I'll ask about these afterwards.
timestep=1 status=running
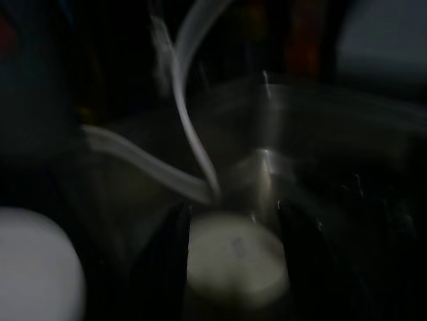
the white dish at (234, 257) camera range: 16.4 inches
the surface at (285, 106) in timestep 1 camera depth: 22.7 inches
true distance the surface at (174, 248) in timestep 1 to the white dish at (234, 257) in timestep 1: 14.3 inches
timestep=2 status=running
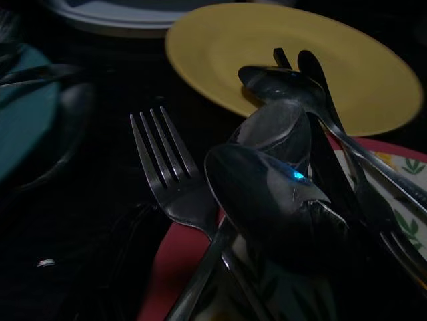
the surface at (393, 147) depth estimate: 6.2 inches
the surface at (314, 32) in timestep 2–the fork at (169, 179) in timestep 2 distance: 9.5 inches
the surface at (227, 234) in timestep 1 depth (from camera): 18.0 inches
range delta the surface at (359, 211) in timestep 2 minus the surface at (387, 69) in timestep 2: -4.6 inches
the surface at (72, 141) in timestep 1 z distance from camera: 14.4 inches
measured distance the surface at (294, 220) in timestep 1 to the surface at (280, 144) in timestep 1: 21.1 inches
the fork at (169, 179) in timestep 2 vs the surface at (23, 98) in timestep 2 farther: the surface at (23, 98) in timestep 2
